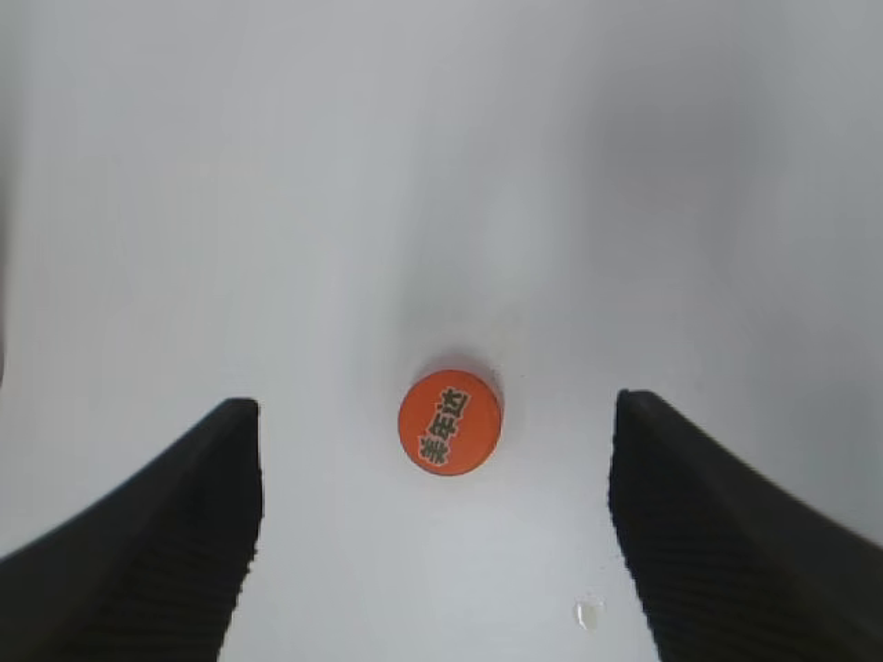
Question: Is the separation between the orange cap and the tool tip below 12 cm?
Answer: yes

